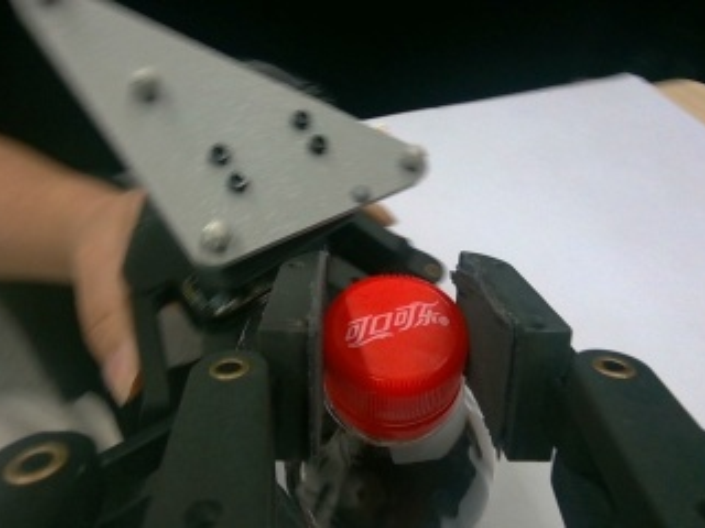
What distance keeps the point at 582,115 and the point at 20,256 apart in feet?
1.70

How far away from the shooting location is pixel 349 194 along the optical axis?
11.0 centimetres

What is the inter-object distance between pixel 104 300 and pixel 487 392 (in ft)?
0.45

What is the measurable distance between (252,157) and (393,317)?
0.153 ft

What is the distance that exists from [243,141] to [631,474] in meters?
0.09

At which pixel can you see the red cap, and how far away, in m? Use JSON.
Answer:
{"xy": [391, 355], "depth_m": 0.087}

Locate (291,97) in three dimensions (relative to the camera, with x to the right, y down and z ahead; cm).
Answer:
(-1.4, -3.8, 11.0)

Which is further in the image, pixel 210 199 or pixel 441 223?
pixel 441 223

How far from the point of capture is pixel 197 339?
0.490 feet

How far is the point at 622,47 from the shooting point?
4.379 feet

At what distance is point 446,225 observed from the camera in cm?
40.6

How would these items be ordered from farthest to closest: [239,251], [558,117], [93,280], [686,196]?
[558,117]
[686,196]
[93,280]
[239,251]

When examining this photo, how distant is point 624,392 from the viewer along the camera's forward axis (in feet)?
0.21

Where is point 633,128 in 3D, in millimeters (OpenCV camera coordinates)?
(288, -139, 490)

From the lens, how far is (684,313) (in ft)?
1.09

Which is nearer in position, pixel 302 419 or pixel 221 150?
pixel 302 419

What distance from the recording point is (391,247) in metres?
0.17

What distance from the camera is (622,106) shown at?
1.701 ft
